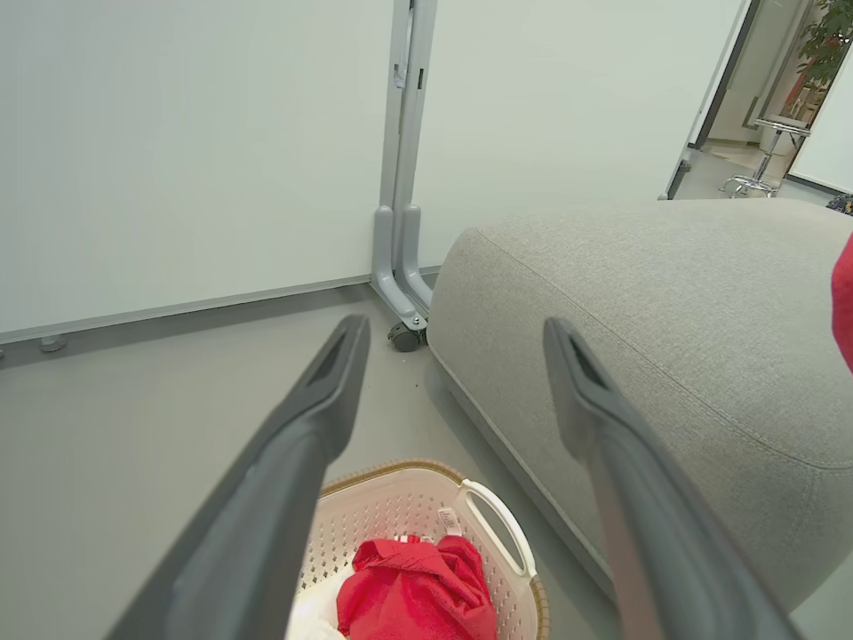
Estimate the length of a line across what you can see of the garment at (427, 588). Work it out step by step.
Actual size ≈ 14.8 cm
Edge pixels: (342, 588), (487, 588)
Size in the image = 487 - 342 = 145 px
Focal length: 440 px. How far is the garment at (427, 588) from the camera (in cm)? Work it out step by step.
Depth = focal length · actual size / size in the image = 440 · 14.8 / 145 = 44.9 cm
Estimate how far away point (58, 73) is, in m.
0.530
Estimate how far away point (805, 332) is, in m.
0.438
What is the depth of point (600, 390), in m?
0.081
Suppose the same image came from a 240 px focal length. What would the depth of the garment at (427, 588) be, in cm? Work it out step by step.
Depth = focal length · actual size / size in the image = 240 · 14.8 / 145 = 24.5 cm
